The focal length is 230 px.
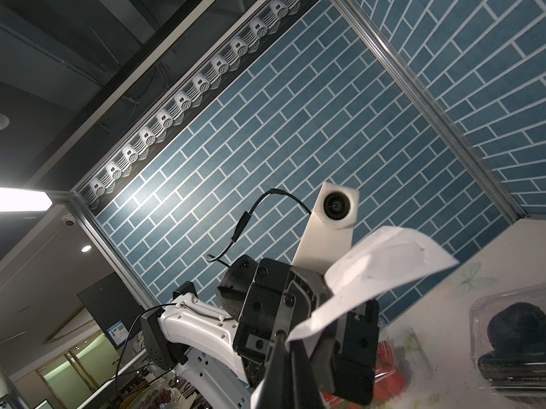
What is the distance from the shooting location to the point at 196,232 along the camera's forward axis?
2.466 feet

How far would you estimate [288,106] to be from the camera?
2.356 feet

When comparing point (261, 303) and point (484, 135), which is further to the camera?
point (484, 135)

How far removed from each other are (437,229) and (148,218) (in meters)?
0.906

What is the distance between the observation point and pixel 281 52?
28.31 inches

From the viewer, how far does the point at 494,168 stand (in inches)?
24.27

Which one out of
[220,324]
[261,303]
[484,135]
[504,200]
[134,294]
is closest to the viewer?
[261,303]

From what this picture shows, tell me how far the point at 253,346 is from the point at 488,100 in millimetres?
697

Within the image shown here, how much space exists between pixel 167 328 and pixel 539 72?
78.3 centimetres

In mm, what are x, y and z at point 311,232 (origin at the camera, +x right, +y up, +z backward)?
(34, -23, -198)

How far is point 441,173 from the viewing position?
2.191ft

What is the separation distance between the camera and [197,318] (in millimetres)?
366

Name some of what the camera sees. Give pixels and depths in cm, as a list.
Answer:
- black berry box (538, 336): 29.2 cm

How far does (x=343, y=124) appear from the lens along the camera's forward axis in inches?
27.59

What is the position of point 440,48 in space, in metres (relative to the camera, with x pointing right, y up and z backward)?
(0.400, 0.348, -0.542)

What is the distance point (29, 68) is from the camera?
1.726 m

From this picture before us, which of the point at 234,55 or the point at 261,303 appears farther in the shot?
the point at 234,55

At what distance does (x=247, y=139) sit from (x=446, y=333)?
0.694m
